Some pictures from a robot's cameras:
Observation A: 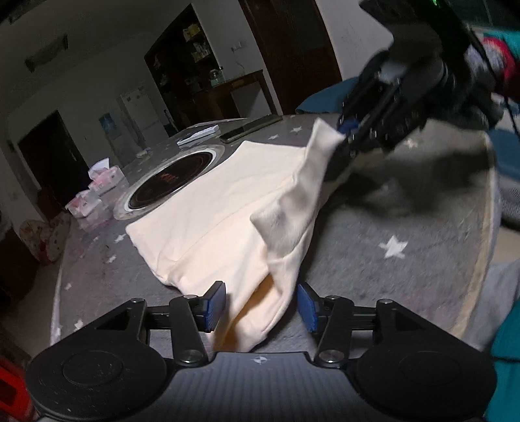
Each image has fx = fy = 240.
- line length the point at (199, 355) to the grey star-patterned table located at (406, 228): 19.7 cm
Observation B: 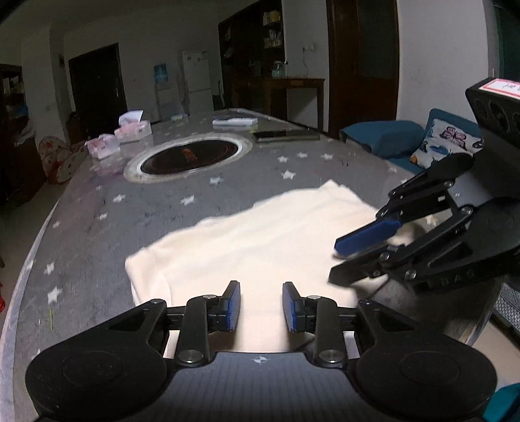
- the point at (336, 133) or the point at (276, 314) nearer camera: the point at (276, 314)
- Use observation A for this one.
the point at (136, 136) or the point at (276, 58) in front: the point at (276, 58)
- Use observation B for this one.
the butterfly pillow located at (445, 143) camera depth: 112.8 cm
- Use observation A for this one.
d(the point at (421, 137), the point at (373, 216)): 20.9 cm
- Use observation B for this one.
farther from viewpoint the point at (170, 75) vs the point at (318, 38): the point at (170, 75)
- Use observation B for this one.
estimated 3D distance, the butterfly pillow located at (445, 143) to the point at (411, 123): 29.8 cm
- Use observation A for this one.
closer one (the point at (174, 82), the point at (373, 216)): the point at (373, 216)
